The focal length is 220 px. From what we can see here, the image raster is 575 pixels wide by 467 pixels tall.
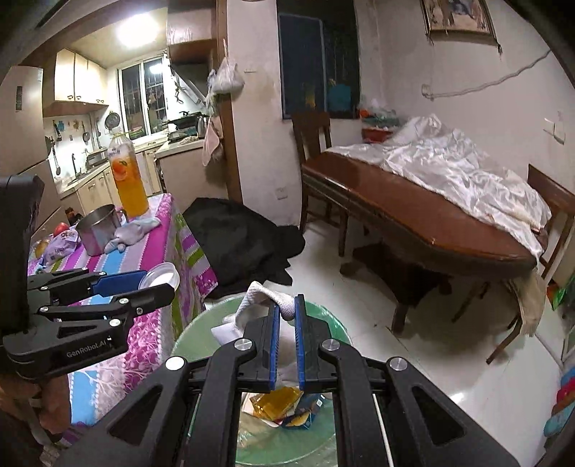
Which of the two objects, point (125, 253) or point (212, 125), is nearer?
point (125, 253)

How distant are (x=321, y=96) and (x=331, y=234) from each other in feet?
3.874

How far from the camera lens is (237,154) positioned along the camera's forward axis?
4.651ft

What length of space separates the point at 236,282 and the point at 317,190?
0.818m

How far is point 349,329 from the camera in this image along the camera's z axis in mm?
1061

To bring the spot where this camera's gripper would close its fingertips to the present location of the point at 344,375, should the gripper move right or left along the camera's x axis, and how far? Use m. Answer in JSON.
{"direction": "right", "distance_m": 0.018}

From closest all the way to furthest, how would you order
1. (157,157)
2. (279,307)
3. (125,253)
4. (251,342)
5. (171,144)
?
(251,342) < (279,307) < (125,253) < (157,157) < (171,144)

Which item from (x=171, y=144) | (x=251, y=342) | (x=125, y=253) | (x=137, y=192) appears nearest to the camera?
(x=251, y=342)

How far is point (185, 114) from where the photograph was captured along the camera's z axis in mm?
2029

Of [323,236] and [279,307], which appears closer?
[279,307]

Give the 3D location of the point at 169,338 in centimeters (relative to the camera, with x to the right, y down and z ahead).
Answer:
(-19.3, 15.4, 30.3)

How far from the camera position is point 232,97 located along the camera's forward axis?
1182 mm

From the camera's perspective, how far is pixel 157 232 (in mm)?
512

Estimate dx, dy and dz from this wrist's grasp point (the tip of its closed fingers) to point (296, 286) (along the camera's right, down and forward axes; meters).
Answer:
(0.058, 0.221, 1.229)

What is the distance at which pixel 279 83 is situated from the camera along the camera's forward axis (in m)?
1.257

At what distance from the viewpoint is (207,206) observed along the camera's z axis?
1598mm

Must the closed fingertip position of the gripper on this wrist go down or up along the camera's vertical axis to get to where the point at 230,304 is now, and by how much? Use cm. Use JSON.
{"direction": "down", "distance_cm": 5.4}

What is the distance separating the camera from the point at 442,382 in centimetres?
70.6

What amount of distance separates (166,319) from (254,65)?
5.078 ft

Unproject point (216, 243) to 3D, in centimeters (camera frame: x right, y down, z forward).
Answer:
(-44.6, -1.3, 134.0)

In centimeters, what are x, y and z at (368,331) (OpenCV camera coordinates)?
(42.4, 45.1, 103.2)

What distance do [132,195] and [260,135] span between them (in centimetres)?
109.6

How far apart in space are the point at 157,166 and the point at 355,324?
180.9 cm

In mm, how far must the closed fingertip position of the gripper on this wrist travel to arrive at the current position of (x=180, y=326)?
391

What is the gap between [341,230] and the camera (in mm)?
1456

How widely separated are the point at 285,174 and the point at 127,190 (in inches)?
50.15

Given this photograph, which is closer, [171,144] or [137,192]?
[137,192]
